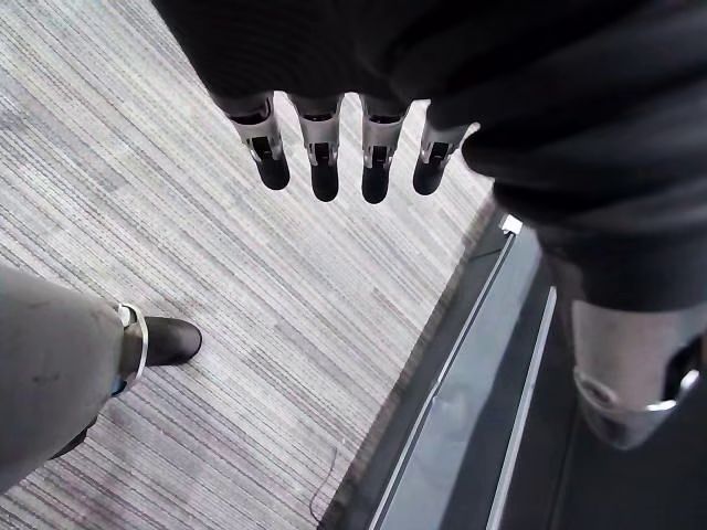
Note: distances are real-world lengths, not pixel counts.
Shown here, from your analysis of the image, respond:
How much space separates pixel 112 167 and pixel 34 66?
18.9 cm

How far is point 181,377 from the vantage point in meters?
0.496

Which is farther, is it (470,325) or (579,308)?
(470,325)

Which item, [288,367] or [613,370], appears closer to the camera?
[613,370]

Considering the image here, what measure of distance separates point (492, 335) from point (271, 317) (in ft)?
1.345

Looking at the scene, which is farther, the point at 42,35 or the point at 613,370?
the point at 42,35

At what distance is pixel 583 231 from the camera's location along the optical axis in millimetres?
62

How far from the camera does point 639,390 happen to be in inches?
2.96

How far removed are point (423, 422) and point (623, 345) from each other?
50.0cm

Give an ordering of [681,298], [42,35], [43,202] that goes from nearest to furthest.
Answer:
1. [681,298]
2. [43,202]
3. [42,35]

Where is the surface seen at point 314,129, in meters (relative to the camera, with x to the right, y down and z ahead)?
(-0.020, -0.058, 0.134)

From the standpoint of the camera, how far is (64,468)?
1.364ft

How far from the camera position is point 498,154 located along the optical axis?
0.210ft

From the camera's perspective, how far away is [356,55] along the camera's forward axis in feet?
0.226

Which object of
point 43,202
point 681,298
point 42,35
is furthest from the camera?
point 42,35

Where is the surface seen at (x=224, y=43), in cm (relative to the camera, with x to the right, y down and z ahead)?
(-2.8, -4.7, 6.9)

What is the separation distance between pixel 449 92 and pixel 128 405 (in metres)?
0.564

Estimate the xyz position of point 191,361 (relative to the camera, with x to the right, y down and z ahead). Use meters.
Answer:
(-0.260, 0.132, 0.507)

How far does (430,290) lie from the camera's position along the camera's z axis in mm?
756

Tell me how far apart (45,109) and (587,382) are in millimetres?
721

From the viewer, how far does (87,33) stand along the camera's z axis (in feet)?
1.784

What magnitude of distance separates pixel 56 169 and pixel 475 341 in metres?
0.718

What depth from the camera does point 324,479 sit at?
0.553 meters
